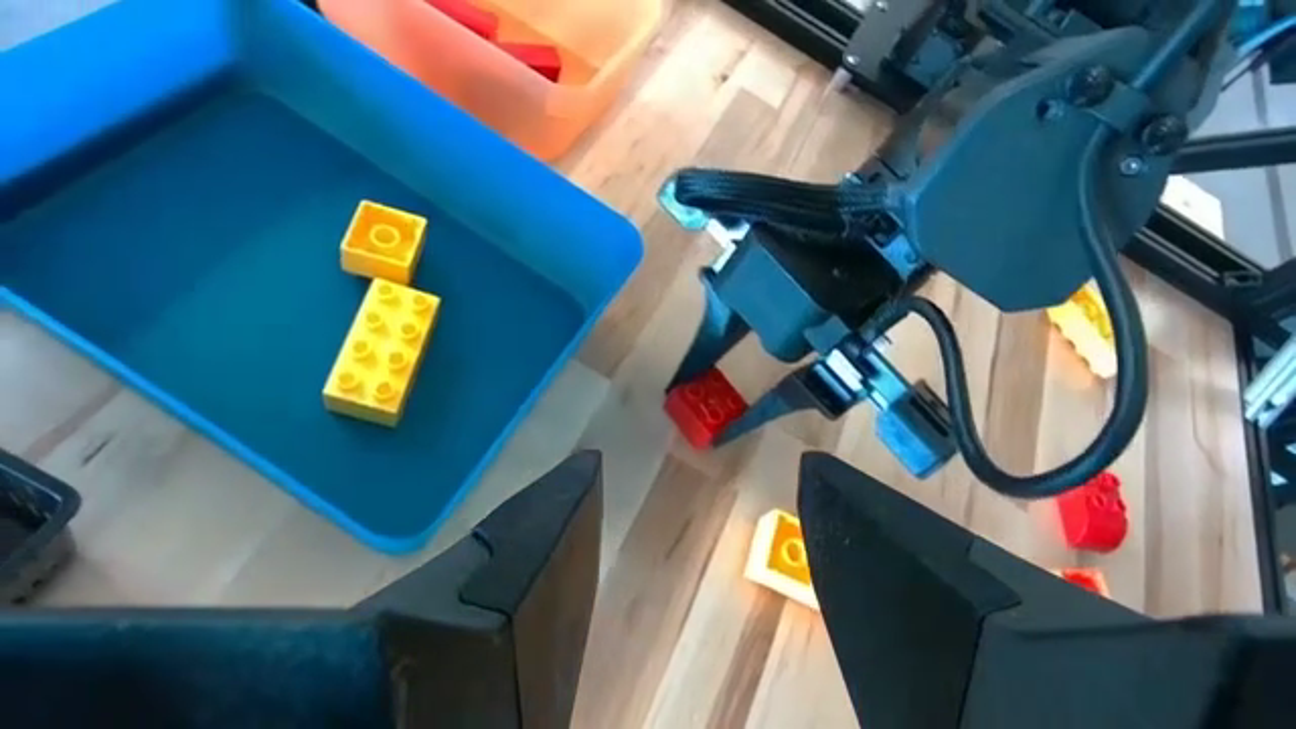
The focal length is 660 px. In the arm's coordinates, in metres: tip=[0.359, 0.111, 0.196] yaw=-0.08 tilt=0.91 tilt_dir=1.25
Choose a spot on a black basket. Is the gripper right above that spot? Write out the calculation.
Black basket: pixel (37, 499)
Spot straight below the gripper: (532, 648)
Gap right in the image ≈ -0.176 m
Gap up in the image ≈ 0.034 m
Image right, in the arm's axes = (cos(yaw), sin(yaw)) = (cos(-0.08), sin(-0.08)) = (0.997, -0.080)
Image up, in the arm's axes = (-sin(yaw), cos(yaw)) = (0.080, 0.997)
Move = gap right × image right + gap up × image up = -0.176 × (0.997, -0.080) + 0.034 × (0.080, 0.997) = (-0.173, 0.048) m
Goal = tip + move = (0.359, 0.111) + (-0.173, 0.048) = (0.186, 0.159) m
Distance to move = √((-0.173)² + 0.048²) = 0.180 m
Lined up (within 0.02 m)? 0.180 ≥ 0.02, so no
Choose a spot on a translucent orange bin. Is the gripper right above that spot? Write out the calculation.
Translucent orange bin: pixel (537, 110)
Spot straight below the gripper: (532, 648)
Gap right in the image ≈ -0.032 m
Gap up in the image ≈ 0.271 m
Image right, in the arm's axes = (cos(yaw), sin(yaw)) = (cos(-0.08), sin(-0.08)) = (0.997, -0.080)
Image up, in the arm's axes = (-sin(yaw), cos(yaw)) = (0.080, 0.997)
Move = gap right × image right + gap up × image up = -0.032 × (0.997, -0.080) + 0.271 × (0.080, 0.997) = (-0.010, 0.273) m
Goal = tip + move = (0.359, 0.111) + (-0.010, 0.273) = (0.349, 0.384) m
Distance to move = √((-0.010)² + 0.273²) = 0.273 m
Lined up (within 0.02 m)? 0.273 ≥ 0.02, so no
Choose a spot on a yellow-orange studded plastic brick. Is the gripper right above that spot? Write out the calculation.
Yellow-orange studded plastic brick: pixel (375, 367)
Spot straight below the gripper: (532, 648)
Gap right in the image ≈ -0.085 m
Gap up in the image ≈ 0.111 m
Image right, in the arm's axes = (cos(yaw), sin(yaw)) = (cos(-0.08), sin(-0.08)) = (0.997, -0.080)
Image up, in the arm's axes = (-sin(yaw), cos(yaw)) = (0.080, 0.997)
Move = gap right × image right + gap up × image up = -0.085 × (0.997, -0.080) + 0.111 × (0.080, 0.997) = (-0.076, 0.117) m
Goal = tip + move = (0.359, 0.111) + (-0.076, 0.117) = (0.283, 0.228) m
Distance to move = √((-0.076)² + 0.117²) = 0.140 m
Lined up (within 0.02 m)? 0.140 ≥ 0.02, so no
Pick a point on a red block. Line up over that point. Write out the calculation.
Red block: pixel (703, 403)
Spot straight below the gripper: (532, 648)
Gap right in the image ≈ 0.075 m
Gap up in the image ≈ 0.119 m
Image right, in the arm's axes = (cos(yaw), sin(yaw)) = (cos(-0.08), sin(-0.08)) = (0.997, -0.080)
Image up, in the arm's axes = (-sin(yaw), cos(yaw)) = (0.080, 0.997)
Move = gap right × image right + gap up × image up = 0.075 × (0.997, -0.080) + 0.119 × (0.080, 0.997) = (0.084, 0.113) m
Goal = tip + move = (0.359, 0.111) + (0.084, 0.113) = (0.443, 0.224) m
Distance to move = √(0.084² + 0.113²) = 0.141 m
Already lined up (within 0.02 m)? 0.141 ≥ 0.02, so no
